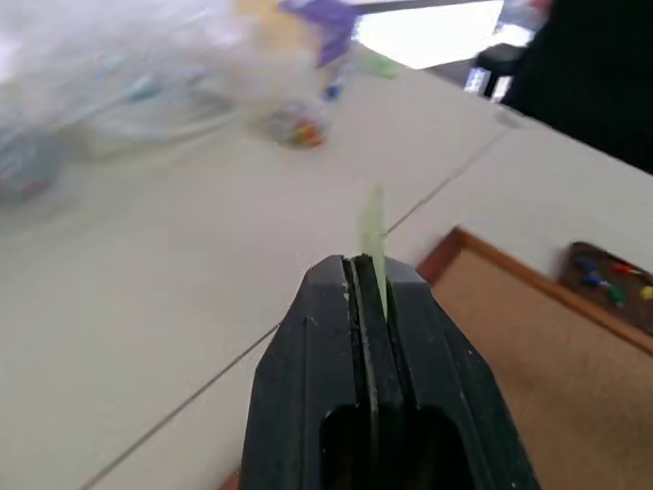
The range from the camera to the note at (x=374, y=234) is 92 mm.
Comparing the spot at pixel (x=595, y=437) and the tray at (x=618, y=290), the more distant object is the tray at (x=618, y=290).
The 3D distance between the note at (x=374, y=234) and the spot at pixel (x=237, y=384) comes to 202 mm.
